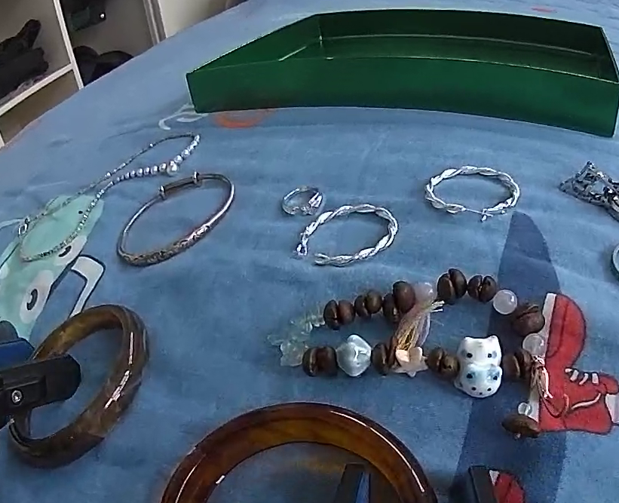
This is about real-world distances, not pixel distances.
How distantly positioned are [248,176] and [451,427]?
0.177m

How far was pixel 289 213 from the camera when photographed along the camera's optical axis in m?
0.211

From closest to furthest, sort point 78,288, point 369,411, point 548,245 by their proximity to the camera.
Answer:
1. point 369,411
2. point 548,245
3. point 78,288

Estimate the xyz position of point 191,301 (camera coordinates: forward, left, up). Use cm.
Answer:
(18.4, 4.8, -1.8)

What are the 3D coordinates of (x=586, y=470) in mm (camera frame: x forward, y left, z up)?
(94, -71, -55)

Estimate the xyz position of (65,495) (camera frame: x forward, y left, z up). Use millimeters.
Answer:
(129, 89, -75)

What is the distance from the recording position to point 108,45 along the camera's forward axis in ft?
5.037

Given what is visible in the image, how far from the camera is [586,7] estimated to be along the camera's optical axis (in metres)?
0.689

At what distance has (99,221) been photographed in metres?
0.266

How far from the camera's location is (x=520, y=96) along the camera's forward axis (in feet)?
0.783

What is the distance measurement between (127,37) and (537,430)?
1805 millimetres

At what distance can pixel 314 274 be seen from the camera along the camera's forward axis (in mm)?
173

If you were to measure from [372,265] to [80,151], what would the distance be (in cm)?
34.3

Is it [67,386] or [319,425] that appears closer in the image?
[319,425]

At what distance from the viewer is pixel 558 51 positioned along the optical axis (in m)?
0.376

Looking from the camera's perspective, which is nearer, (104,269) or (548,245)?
(548,245)

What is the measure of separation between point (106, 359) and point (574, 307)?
17.8 centimetres

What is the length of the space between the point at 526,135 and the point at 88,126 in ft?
1.411

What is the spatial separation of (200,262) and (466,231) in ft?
0.370

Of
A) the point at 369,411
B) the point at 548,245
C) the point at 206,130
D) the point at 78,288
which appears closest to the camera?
the point at 369,411

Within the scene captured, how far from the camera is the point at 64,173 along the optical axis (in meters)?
0.358

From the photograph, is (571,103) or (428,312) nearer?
(428,312)

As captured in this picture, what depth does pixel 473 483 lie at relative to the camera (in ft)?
0.298
